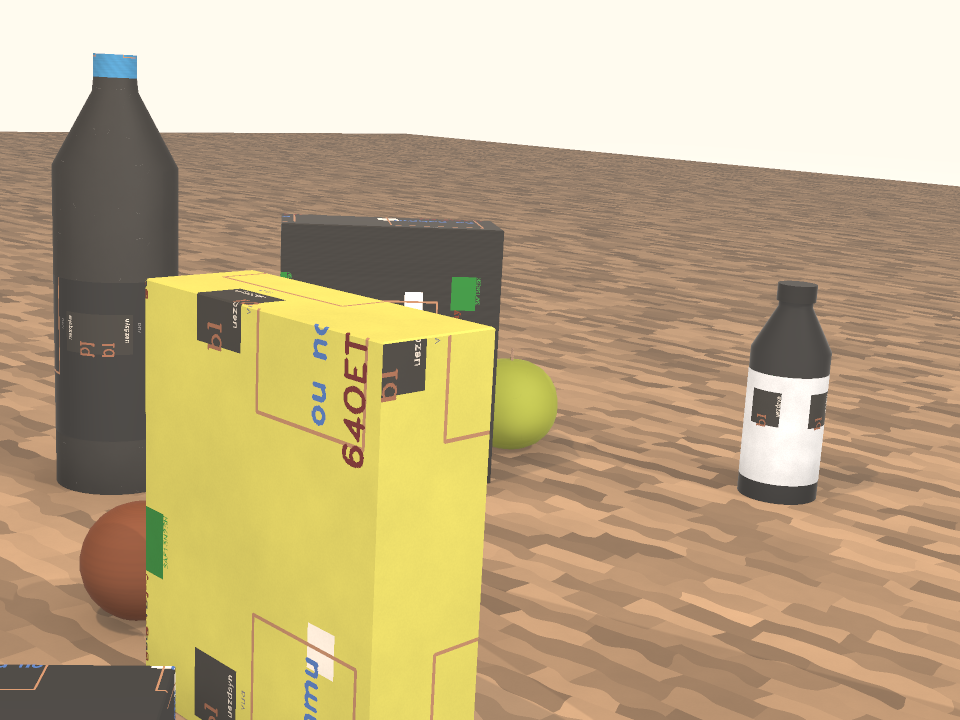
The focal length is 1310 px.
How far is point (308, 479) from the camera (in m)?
0.538
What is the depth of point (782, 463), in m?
1.002
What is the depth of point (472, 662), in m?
0.566
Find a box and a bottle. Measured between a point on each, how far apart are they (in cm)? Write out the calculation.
Box: at (313, 500), depth ~ 53.7 cm
Bottle: at (786, 402), depth ~ 99.2 cm
Difference in the image plane ~ 30.1 cm
Depth difference = 99.2 - 53.7 = 45.5 cm
Distance = sqrt(difference in the image plane**2 + depth difference**2) = sqrt(30.1**2 + 45.5**2) = 54.6 cm
